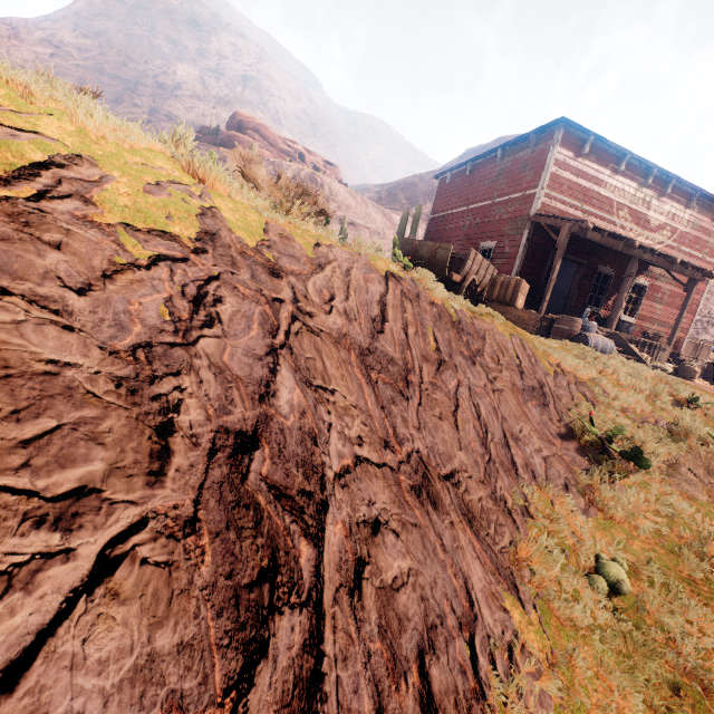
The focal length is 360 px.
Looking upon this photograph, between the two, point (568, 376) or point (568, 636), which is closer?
point (568, 636)

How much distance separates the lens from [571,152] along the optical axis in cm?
1212

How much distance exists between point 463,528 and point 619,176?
610 inches

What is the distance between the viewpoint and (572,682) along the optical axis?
2246 millimetres

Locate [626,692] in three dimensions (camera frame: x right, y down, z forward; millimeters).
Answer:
(1694, 2107, 2244)

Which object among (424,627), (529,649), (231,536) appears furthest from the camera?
(529,649)

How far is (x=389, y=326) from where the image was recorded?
3.64 metres

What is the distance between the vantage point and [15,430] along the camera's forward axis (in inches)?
37.4

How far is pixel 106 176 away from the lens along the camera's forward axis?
88.4 inches

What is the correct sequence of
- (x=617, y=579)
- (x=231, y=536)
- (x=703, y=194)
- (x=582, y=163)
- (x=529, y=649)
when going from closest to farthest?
(x=231, y=536)
(x=529, y=649)
(x=617, y=579)
(x=582, y=163)
(x=703, y=194)

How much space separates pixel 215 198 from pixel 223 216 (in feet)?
1.49

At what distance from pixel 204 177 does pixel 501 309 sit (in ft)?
20.6

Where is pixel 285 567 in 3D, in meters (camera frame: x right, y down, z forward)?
(-0.26, 0.77, 1.30)

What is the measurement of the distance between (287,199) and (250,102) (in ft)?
294

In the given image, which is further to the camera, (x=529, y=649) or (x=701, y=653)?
(x=701, y=653)

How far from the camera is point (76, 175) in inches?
79.5

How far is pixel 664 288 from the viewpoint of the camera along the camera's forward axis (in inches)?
587

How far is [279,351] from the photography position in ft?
7.02

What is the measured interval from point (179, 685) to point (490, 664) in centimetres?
189

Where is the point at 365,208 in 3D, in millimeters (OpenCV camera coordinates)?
(1012, -18017, 43188)

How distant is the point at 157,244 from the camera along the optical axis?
2.02 meters

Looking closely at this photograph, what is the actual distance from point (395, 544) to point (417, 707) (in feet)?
2.34
